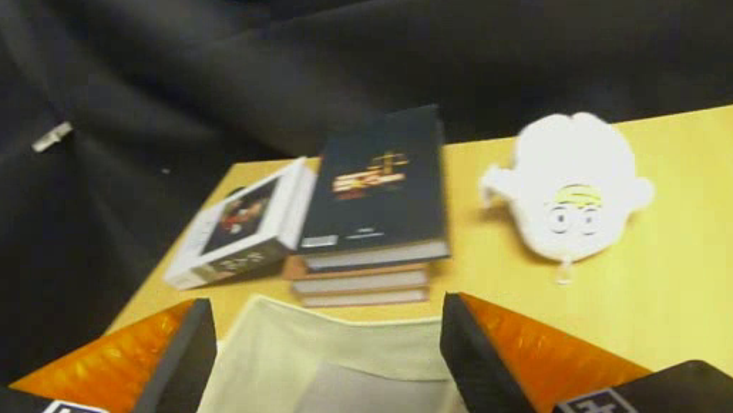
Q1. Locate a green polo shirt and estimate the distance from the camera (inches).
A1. not in the image

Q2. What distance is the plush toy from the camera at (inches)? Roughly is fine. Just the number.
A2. 18

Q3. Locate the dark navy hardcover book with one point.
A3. (382,183)

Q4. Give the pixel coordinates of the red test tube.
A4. not in the image

